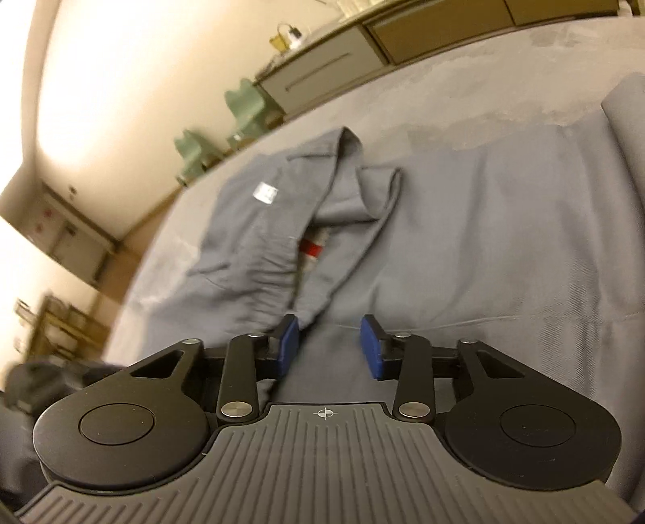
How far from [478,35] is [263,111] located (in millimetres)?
1255

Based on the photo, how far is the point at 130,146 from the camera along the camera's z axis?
236.0 centimetres

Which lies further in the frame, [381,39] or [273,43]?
[273,43]

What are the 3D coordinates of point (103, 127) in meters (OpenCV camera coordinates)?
(-2.261, -1.351, 2.166)

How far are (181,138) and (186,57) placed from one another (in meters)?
0.81

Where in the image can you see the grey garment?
[282, 226]

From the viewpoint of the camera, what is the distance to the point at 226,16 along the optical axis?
1.27m

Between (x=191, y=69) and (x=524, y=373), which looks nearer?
(x=524, y=373)

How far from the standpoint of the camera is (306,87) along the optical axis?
132.9cm

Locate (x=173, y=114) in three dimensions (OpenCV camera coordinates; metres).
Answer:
(-1.256, -1.192, 1.997)

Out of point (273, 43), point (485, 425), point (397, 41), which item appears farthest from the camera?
point (273, 43)

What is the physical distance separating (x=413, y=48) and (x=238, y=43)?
1106 mm

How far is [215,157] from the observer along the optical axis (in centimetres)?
222.4

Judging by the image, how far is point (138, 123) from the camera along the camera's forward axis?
6.888ft

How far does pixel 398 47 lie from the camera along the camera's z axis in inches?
40.22

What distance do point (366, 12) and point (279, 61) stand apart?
1.650ft

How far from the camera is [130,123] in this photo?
6.920 ft

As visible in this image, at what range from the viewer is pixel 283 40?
1346 millimetres
